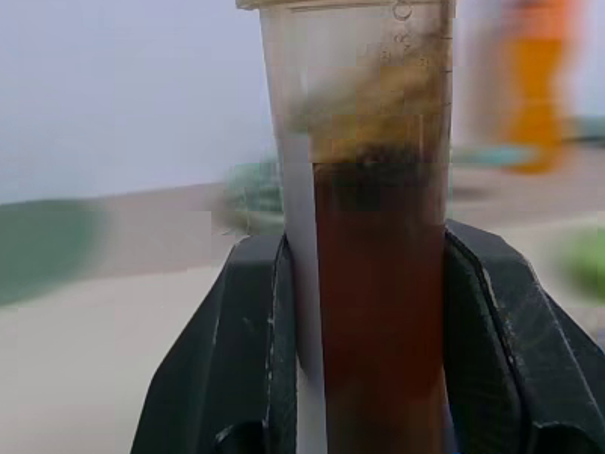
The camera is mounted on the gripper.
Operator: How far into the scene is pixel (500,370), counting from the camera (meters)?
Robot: Pixel (500,370) sits about 0.065 m away.
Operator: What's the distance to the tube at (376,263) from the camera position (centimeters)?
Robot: 8.0 cm, roughly.
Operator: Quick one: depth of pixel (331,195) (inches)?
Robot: Somewhere near 3.1 in.
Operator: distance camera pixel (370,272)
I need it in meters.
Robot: Close to 0.080 m.
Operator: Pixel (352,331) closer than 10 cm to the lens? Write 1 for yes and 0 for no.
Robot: 1
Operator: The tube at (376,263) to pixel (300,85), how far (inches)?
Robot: Somewhere around 1.0 in.
